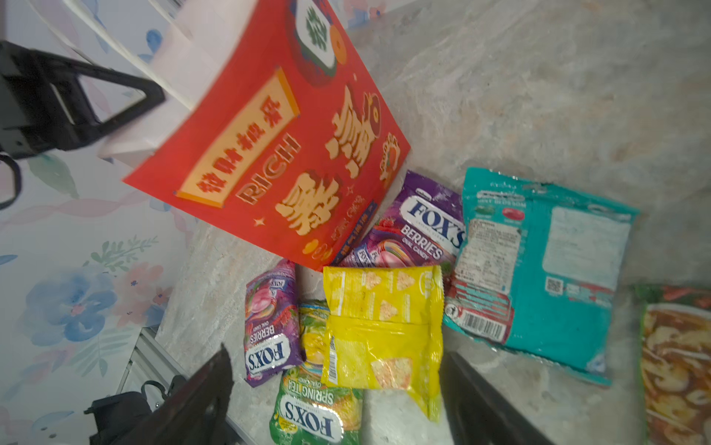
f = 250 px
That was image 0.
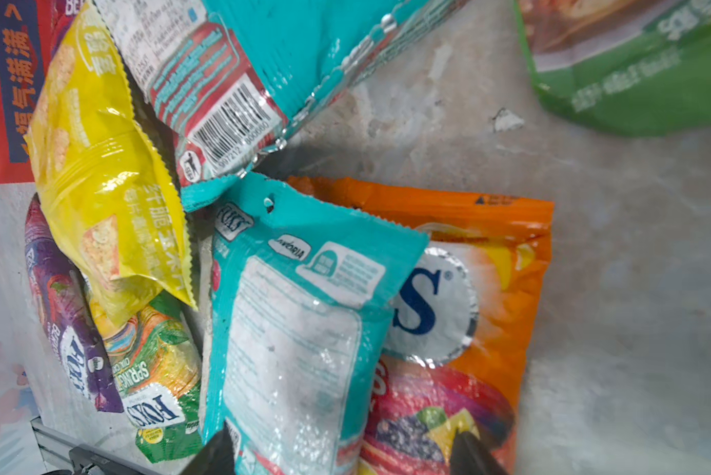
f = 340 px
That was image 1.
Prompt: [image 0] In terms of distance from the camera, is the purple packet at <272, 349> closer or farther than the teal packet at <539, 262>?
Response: Farther.

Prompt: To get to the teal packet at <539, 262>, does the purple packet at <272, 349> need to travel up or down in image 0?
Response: Up.

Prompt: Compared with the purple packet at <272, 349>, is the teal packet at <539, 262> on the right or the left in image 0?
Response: Right.

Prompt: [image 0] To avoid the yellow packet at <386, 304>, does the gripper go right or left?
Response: Left.

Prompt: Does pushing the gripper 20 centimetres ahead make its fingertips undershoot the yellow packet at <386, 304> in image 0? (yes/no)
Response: No.

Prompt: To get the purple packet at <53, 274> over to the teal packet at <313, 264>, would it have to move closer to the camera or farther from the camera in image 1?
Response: Closer.

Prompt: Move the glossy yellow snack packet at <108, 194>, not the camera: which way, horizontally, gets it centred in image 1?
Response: Right.

